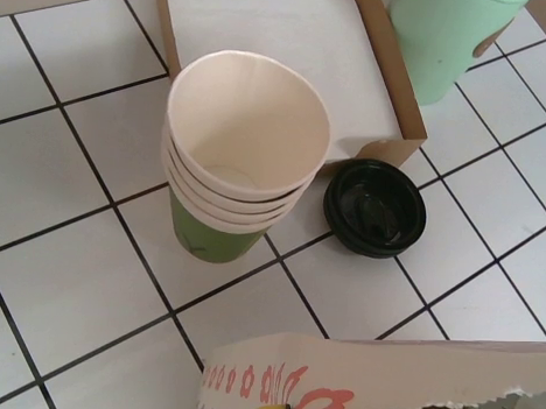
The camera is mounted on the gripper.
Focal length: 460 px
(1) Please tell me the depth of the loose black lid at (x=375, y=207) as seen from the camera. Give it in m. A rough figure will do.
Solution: 0.41 meters or so.
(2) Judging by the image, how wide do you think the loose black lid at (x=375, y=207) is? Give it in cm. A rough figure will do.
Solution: roughly 9 centimeters
